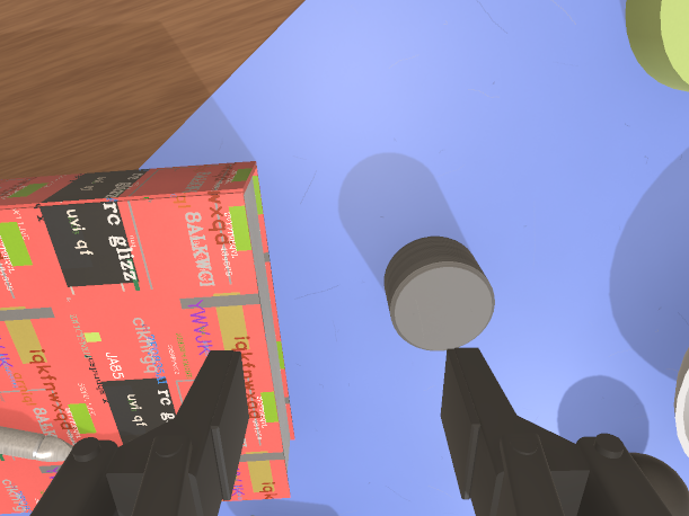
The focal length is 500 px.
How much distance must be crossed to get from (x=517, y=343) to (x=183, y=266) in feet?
0.470

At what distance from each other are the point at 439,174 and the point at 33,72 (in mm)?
142

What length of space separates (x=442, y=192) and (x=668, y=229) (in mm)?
90

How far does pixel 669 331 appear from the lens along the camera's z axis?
0.219 meters

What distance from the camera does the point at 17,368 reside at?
6.94 inches

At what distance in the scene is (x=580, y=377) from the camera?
228 mm

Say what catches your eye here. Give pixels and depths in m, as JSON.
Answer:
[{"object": "cylinder", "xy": [438, 294], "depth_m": 0.178}, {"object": "book", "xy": [95, 319], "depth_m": 0.169}]

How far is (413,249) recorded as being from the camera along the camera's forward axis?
189 mm

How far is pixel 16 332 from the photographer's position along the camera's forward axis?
0.558 feet

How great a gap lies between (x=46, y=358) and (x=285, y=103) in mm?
123

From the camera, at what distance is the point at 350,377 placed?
0.737 ft

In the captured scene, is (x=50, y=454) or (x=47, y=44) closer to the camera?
(x=47, y=44)

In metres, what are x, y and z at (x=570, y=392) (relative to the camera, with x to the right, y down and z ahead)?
(0.103, 0.062, 0.232)

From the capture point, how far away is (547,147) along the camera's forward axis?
0.183 m

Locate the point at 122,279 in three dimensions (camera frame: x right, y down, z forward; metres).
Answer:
(-0.072, 0.007, 0.163)

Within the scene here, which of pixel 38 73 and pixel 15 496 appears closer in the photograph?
pixel 38 73

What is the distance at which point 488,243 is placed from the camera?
19.9 centimetres
